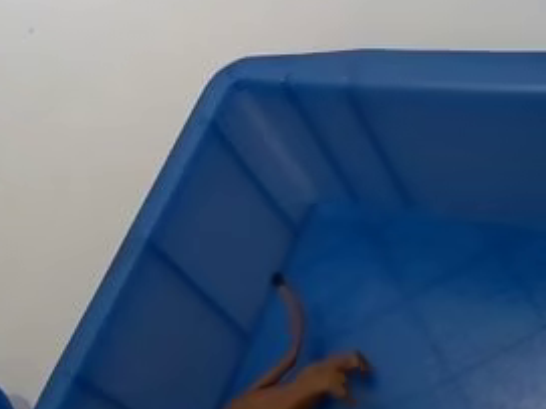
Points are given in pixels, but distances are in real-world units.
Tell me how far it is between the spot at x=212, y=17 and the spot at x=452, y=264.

The spot at x=212, y=17 and the spot at x=452, y=264 sit about 21.0 centimetres from each other.

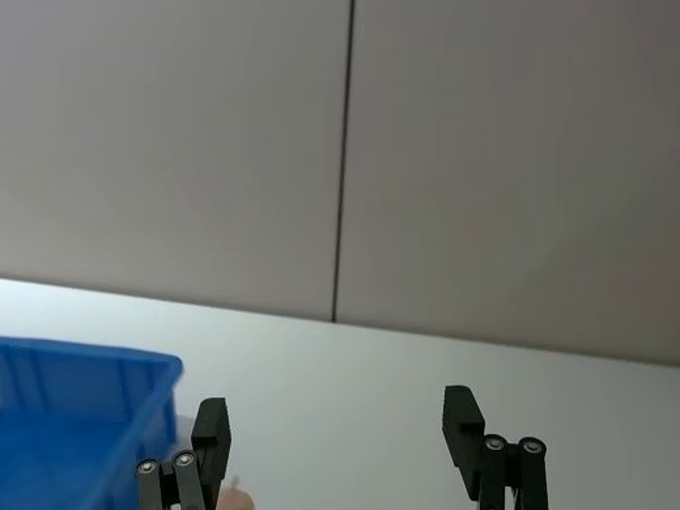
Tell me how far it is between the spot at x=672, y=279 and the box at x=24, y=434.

The spot at x=672, y=279 and the box at x=24, y=434 sit about 60.6 centimetres from each other.

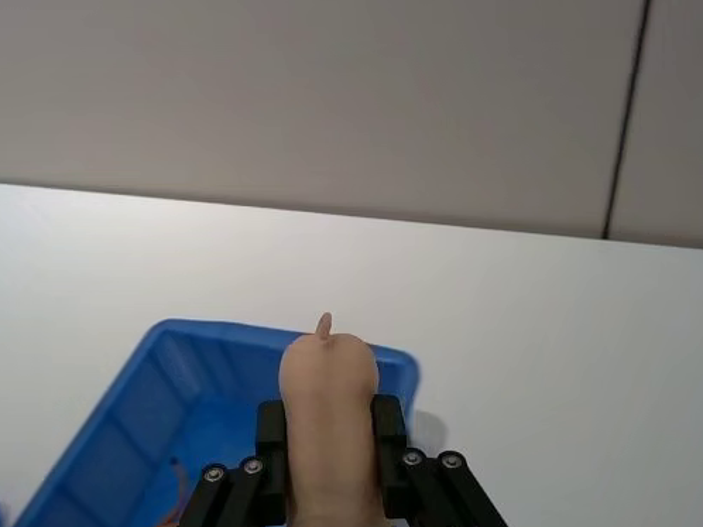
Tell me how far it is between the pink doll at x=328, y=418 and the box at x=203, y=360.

The pink doll at x=328, y=418 and the box at x=203, y=360 sit about 22.6 centimetres from each other.

